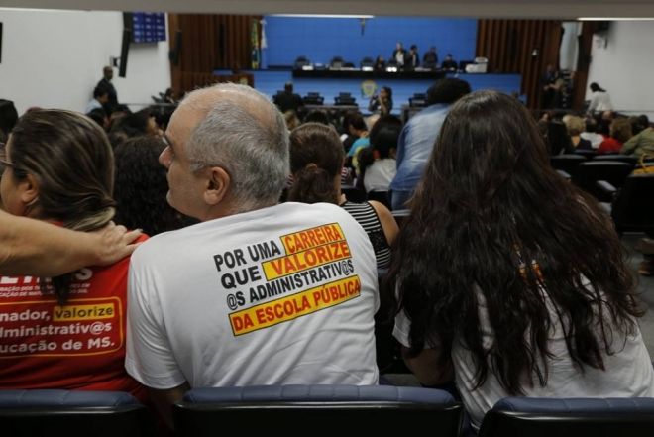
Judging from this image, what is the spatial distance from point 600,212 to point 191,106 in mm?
965

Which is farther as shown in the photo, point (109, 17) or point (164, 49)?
point (164, 49)

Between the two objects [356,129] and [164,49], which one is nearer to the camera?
[356,129]

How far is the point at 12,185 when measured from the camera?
1.20m

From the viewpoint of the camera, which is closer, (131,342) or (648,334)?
(131,342)

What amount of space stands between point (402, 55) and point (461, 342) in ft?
44.6

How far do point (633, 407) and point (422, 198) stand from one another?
23.2 inches

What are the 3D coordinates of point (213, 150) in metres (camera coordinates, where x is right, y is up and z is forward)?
(-0.24, 0.14, 1.11)

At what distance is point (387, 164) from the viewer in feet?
12.2

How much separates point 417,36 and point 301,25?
10.6ft

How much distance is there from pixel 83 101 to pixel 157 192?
6650mm

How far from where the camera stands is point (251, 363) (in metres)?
1.04

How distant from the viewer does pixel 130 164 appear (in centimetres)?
187

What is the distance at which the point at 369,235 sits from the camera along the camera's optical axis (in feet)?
6.40

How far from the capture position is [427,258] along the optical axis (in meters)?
1.16

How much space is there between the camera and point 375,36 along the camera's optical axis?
14.6 meters

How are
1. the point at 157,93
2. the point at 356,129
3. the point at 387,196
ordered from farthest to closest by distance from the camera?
the point at 157,93 → the point at 356,129 → the point at 387,196

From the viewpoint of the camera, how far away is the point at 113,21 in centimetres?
860

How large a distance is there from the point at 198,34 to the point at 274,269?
44.9 feet

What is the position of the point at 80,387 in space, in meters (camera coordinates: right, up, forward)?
(-0.53, -0.37, 1.14)

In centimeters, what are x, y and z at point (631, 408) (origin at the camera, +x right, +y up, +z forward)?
(51, -32, 89)

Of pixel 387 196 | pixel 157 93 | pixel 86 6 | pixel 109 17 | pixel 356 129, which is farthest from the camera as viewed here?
pixel 157 93

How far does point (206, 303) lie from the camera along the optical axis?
1016 mm
